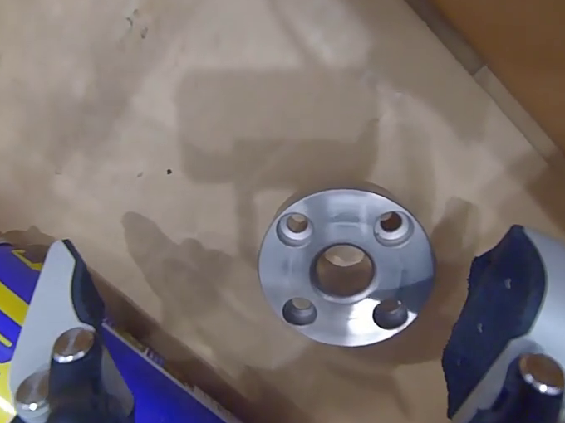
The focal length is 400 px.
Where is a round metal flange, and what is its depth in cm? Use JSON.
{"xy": [346, 263], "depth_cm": 13.7}
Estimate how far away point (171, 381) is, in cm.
15.5
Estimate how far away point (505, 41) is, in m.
0.091
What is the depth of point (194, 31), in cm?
13.0
